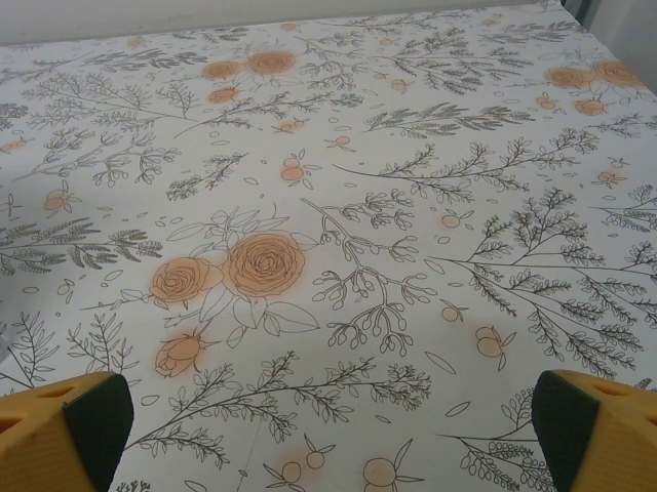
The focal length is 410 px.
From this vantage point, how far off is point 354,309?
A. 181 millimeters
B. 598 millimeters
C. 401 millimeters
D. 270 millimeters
A. 181 millimeters
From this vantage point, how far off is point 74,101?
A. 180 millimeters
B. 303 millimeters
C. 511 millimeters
B. 303 millimeters
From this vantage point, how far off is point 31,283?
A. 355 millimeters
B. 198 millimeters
B. 198 millimeters
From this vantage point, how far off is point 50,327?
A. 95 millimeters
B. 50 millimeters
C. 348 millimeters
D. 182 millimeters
D. 182 millimeters
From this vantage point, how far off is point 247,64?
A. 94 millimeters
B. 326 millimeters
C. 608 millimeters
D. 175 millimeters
B. 326 millimeters
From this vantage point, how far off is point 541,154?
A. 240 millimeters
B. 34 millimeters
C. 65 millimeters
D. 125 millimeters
A. 240 millimeters
